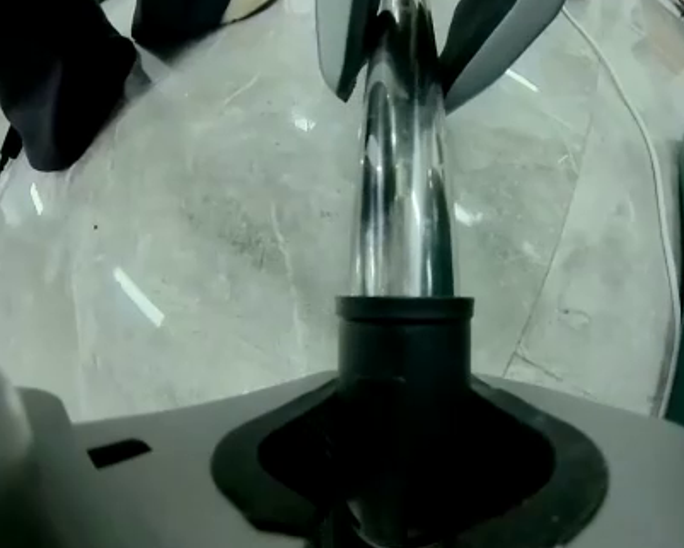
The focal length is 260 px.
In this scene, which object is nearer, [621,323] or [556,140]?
[621,323]

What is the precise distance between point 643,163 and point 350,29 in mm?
335

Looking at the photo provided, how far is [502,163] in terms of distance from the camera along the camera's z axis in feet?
0.529

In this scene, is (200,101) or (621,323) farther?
(200,101)

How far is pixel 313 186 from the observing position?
0.571 ft

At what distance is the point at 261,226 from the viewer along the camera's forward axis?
0.571 feet

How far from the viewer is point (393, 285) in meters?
0.080

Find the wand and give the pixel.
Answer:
(403,190)

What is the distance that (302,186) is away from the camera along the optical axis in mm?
175

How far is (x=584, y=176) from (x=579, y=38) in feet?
1.013

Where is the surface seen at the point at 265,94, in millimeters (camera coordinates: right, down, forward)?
(-73, -150, 195)

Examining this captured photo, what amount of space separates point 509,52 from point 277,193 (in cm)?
16.0

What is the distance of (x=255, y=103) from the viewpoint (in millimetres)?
195

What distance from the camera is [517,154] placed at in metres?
0.161

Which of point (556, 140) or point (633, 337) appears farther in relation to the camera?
point (556, 140)

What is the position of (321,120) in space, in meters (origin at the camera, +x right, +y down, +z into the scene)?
(-0.020, -0.118, 0.183)

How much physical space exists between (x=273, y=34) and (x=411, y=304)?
12.15 inches

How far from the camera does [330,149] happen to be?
0.177 m
